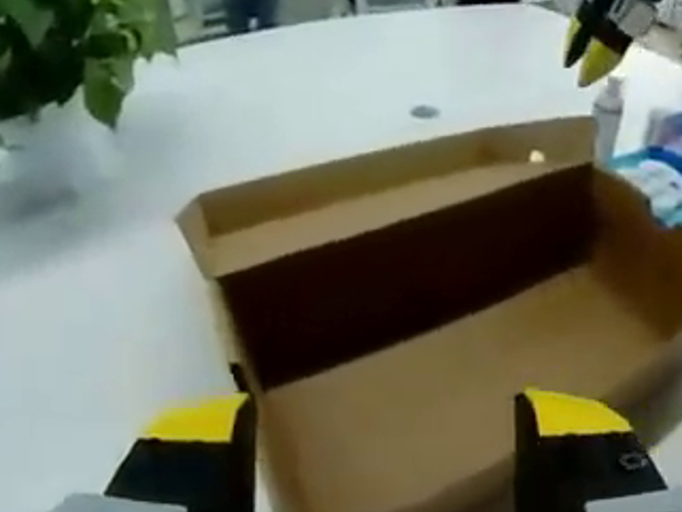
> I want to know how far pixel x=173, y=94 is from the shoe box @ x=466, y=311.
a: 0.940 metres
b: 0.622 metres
b
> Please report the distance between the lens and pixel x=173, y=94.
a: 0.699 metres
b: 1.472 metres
a
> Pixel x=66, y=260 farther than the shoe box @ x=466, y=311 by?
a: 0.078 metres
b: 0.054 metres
a
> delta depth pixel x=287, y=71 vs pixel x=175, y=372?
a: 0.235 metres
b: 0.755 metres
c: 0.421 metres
c
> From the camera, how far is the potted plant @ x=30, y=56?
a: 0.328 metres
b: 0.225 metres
a
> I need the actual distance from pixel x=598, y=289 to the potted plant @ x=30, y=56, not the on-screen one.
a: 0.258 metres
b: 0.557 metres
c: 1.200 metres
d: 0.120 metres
b
